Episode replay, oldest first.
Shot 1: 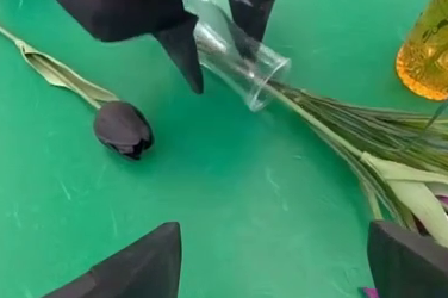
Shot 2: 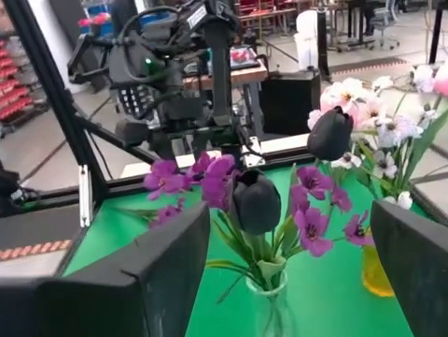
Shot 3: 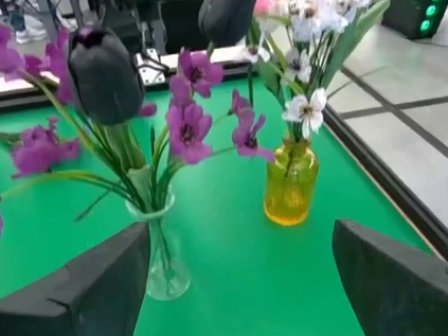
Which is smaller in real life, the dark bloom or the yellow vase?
The dark bloom.
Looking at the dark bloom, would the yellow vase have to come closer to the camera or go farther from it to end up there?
Closer.
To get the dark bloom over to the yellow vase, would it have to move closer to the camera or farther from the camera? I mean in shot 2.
Farther.
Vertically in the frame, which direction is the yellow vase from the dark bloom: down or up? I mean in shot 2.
Down.
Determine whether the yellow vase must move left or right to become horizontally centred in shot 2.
Left.
